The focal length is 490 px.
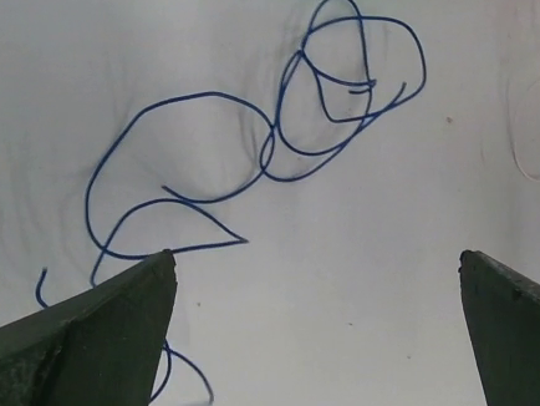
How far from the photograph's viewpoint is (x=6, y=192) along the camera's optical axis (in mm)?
230

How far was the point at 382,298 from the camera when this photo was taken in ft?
0.984

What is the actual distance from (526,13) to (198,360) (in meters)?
0.299

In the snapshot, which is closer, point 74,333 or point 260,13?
point 74,333

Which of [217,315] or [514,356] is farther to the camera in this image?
[217,315]

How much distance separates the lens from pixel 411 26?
281 millimetres

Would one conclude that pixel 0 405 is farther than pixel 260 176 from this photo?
No

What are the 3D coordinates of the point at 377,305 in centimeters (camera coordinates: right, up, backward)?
(6.8, -6.4, -29.9)

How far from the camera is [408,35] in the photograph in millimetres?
281

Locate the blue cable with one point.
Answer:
(330, 90)

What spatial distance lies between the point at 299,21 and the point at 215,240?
0.125 metres

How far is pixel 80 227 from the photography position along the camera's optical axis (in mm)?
242

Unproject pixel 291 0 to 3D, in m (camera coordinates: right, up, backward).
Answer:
(0.012, 0.107, -0.258)

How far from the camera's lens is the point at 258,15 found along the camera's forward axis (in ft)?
0.832

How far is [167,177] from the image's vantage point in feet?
0.823

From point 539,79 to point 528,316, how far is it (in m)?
0.279

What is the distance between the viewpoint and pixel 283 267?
0.276 metres

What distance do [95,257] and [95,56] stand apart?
0.095m
